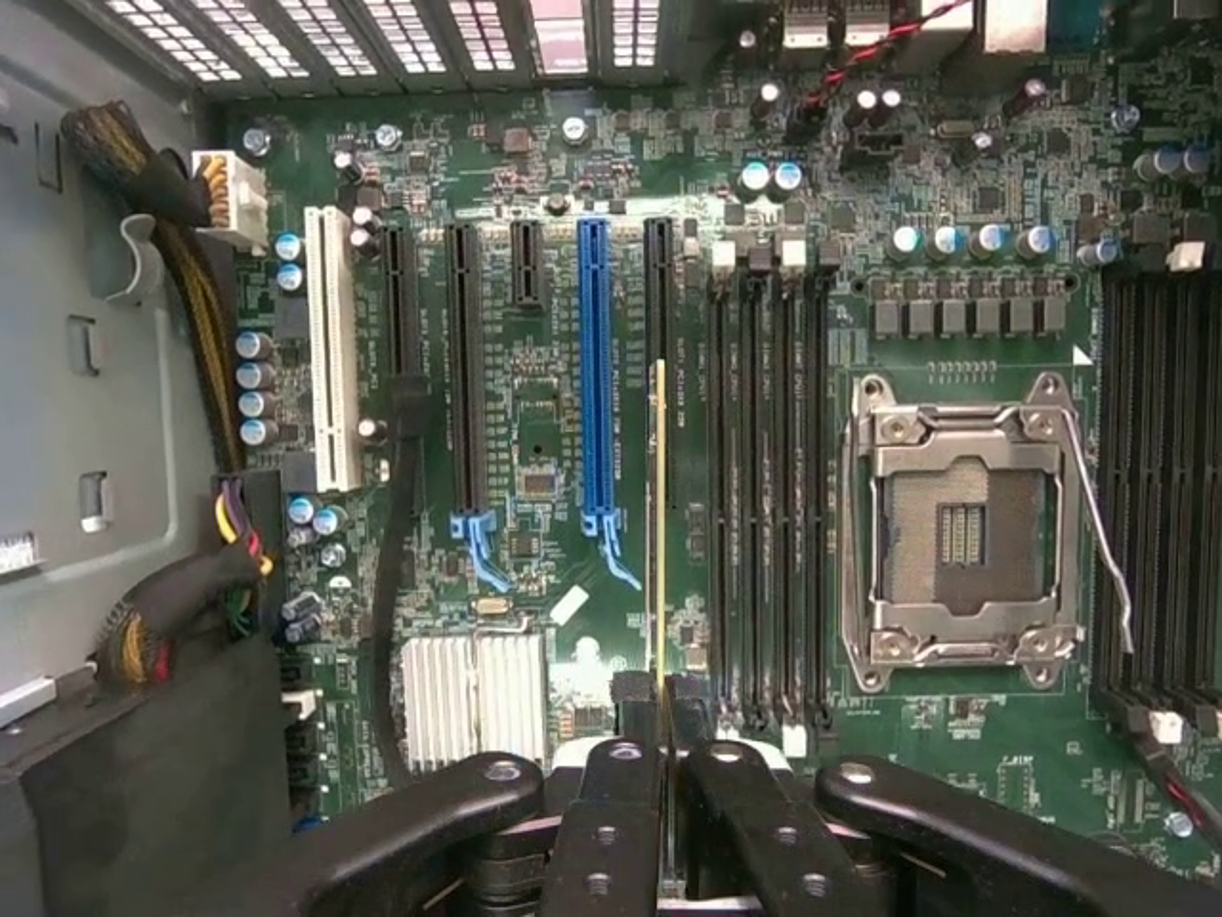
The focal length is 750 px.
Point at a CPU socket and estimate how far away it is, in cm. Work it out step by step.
Position in the image: (965, 526)
Edge pixels: (958, 404), (961, 666)
Size in pixels = √((961 − 958)² + (666 − 404)²) = 262 px
Actual size ≈ 8.3 cm
Depth = focal length × actual size / size in pixels = 750 × 8.3 / 262 = 23.8 cm
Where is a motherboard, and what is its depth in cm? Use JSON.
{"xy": [535, 423], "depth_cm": 24.2}
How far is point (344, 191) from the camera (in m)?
0.24
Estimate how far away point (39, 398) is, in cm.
16.9
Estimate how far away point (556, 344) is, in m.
0.24
